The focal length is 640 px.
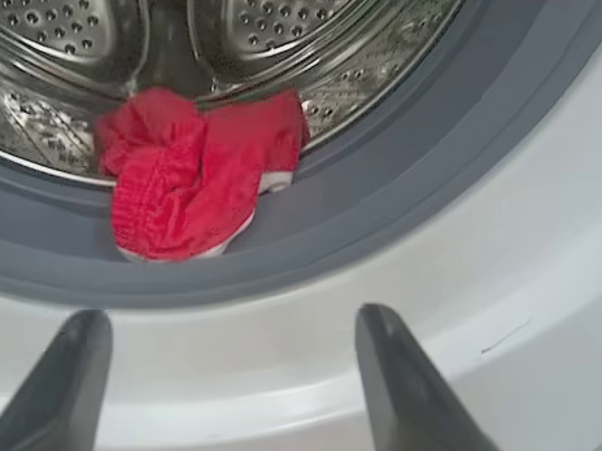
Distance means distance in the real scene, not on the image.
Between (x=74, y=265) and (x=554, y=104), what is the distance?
20.2 centimetres

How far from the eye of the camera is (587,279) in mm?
289

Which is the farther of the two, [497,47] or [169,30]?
[169,30]

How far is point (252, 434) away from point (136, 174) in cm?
14.5

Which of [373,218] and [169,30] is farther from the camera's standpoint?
[169,30]

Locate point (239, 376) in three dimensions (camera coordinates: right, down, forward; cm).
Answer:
(-3.1, 7.7, 31.5)

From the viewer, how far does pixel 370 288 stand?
0.962 feet

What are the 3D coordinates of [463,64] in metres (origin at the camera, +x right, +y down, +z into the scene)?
(0.062, -0.061, 0.255)

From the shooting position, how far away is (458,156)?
0.837ft

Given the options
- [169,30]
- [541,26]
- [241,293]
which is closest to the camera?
[541,26]

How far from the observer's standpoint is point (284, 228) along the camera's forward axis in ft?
0.896

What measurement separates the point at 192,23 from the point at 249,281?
0.352 metres

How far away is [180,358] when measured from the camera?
0.991 feet

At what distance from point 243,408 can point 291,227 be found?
109 mm

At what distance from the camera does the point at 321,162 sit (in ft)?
0.980

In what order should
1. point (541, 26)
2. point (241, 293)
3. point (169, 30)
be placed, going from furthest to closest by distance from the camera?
point (169, 30) > point (241, 293) > point (541, 26)

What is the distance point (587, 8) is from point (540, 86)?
0.096ft

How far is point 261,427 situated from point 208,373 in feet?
0.131

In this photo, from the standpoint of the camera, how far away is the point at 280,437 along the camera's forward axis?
1.060 ft

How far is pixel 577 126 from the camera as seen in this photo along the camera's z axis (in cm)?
25.6

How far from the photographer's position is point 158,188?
275mm

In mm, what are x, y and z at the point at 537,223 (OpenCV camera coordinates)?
(101, 0, 283)
